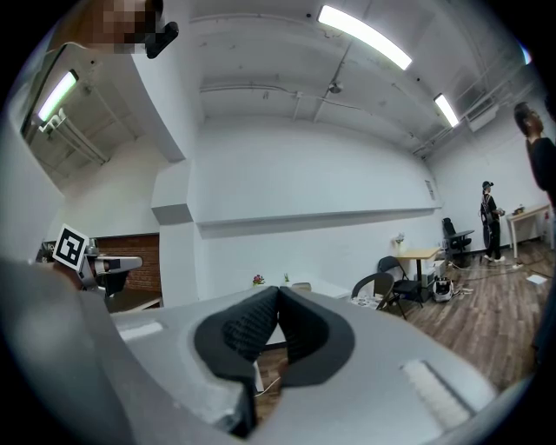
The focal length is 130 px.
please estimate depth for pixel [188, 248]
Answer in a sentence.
From the lens, pixel [188, 248] is about 1.105 metres away.

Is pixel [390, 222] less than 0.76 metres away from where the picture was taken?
No

